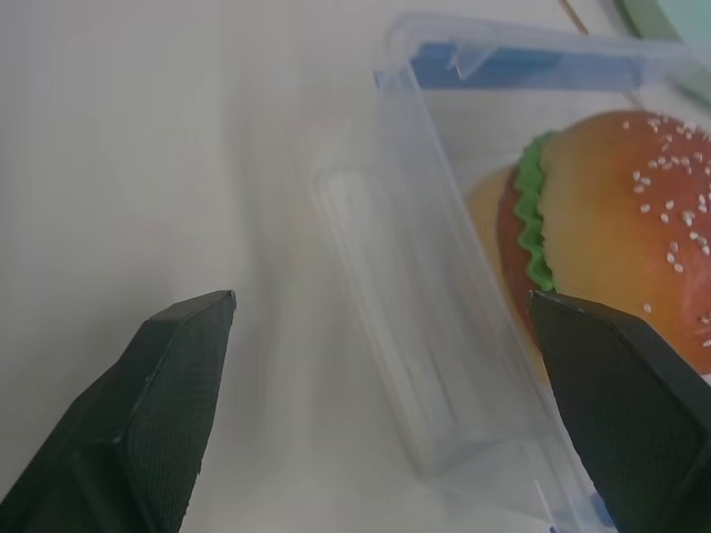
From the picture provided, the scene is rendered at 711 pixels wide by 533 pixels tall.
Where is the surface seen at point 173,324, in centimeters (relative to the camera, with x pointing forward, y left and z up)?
(7.2, 3.0, -0.9)

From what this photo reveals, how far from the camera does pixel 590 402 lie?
0.077 meters

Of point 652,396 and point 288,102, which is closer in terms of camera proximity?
point 652,396

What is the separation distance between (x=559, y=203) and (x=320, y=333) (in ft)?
0.266

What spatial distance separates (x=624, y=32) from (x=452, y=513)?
12.49 inches

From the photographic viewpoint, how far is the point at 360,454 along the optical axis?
0.128m

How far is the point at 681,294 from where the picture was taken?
11.1 centimetres

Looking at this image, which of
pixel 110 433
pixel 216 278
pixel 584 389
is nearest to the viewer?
pixel 110 433

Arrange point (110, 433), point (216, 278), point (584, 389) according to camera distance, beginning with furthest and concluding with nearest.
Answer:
point (216, 278)
point (584, 389)
point (110, 433)

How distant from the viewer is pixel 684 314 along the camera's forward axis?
11.0cm

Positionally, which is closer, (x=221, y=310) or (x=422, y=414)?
(x=221, y=310)

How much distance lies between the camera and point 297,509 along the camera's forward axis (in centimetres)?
11.5

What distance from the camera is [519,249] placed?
0.135m

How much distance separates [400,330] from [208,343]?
0.076 m

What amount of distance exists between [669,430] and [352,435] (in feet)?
0.283

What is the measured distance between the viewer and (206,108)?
0.150 meters

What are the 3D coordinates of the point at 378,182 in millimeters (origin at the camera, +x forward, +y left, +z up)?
(163, -8, 32)

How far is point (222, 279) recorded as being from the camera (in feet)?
0.430

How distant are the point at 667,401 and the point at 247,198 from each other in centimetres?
12.2

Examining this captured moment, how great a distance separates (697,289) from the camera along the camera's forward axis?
11.1cm

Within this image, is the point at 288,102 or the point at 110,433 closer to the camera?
the point at 110,433

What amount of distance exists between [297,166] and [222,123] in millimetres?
29

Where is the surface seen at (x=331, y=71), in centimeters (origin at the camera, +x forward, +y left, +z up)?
(17.3, 1.0, 7.8)
